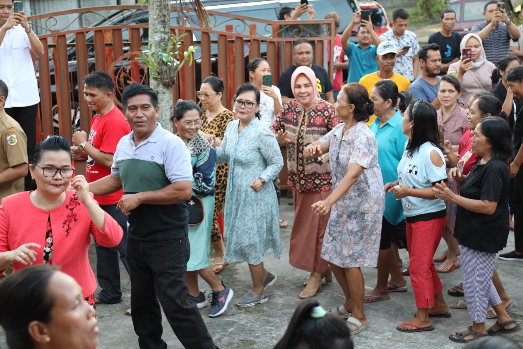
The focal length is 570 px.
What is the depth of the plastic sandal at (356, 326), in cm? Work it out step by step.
Edges: (349, 331), (366, 323)
True size: about 14.5 cm
Size in the image = sqrt((366 - 349)^2 + (331 - 323)^2) = 19 px
Distance from the camera = focal length * true size / size in the image = 570 * 14.5 / 19 = 435.0 cm
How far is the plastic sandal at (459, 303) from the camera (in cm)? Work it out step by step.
Edges: (449, 306), (466, 303)
True size: about 14.2 cm
Size in the image = sqrt((466 - 449)^2 + (306 - 303)^2) = 17 px
Distance from the camera = focal length * true size / size in the image = 570 * 14.2 / 17 = 476.1 cm
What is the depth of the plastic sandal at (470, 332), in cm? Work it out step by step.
Edges: (448, 337), (487, 334)
True size: about 29.0 cm
Size in the image = sqrt((487 - 448)^2 + (337 - 334)^2) = 39 px
Distance from the camera = focal length * true size / size in the image = 570 * 29.0 / 39 = 423.8 cm
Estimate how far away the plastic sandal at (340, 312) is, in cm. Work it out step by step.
Edges: (330, 308), (350, 316)
True size: about 16.9 cm
Size in the image = sqrt((350 - 330)^2 + (316 - 308)^2) = 22 px
Distance from the camera = focal length * true size / size in the image = 570 * 16.9 / 22 = 437.9 cm
